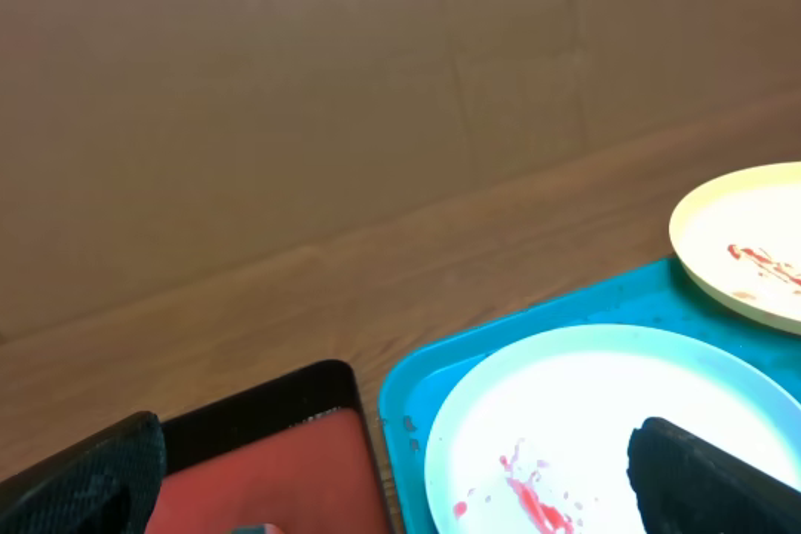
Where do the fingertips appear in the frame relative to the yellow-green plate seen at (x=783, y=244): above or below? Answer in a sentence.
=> In the frame, the fingertips are below the yellow-green plate seen at (x=783, y=244).
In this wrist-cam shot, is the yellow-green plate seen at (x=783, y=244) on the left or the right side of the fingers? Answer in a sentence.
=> The yellow-green plate seen at (x=783, y=244) lies to the gripper's right.
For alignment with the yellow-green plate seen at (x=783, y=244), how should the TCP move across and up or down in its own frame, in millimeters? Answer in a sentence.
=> The sideways and vertical offset from the gripper's axis to the yellow-green plate seen at (x=783, y=244) is 277mm right and 63mm down.
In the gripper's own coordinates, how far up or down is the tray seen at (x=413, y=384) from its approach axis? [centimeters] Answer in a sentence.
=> The up/down offset of the tray seen at (x=413, y=384) from the tool axis, in the gripper's own frame, is 15.2cm down.
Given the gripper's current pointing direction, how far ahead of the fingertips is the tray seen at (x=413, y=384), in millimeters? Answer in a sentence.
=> Counting only the direction the gripper points, the tray seen at (x=413, y=384) is ahead of the jaw tips by 199mm.
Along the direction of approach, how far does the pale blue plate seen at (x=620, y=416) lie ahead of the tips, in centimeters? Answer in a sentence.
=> The fingertips would draw even with the pale blue plate seen at (x=620, y=416) after a forward move of 13.8cm.
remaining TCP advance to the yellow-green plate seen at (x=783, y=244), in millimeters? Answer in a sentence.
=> The gripper's remaining advance to be level with the yellow-green plate seen at (x=783, y=244) is 246mm.
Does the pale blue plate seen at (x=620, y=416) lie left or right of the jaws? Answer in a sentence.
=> The pale blue plate seen at (x=620, y=416) is positioned to the gripper's right.
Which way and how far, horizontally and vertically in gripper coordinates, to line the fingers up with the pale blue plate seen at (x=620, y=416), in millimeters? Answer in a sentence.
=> To line the gripper up with the pale blue plate seen at (x=620, y=416) in its own frame, it should move 127mm right and 124mm down.
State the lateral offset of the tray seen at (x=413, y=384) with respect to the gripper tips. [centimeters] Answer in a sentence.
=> The side offset from the fingertips to the tray seen at (x=413, y=384) works out to 1.0cm right.
